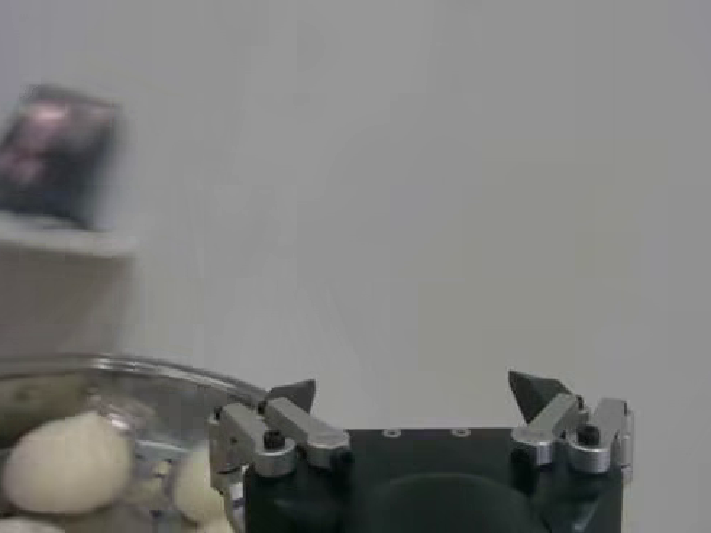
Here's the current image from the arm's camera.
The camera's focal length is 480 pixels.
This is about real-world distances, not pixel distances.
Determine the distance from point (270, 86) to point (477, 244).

About 47.5 cm

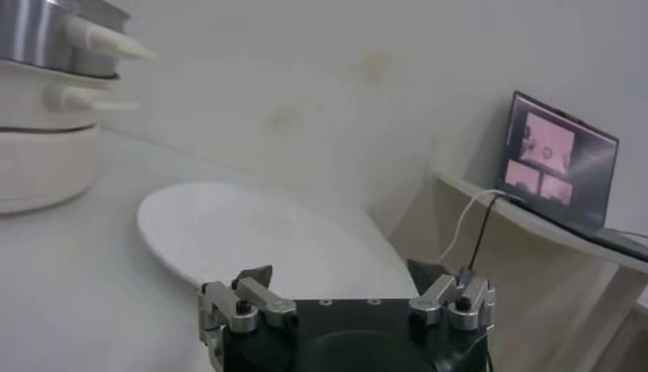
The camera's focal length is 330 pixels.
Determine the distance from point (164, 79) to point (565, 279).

About 120.3 cm

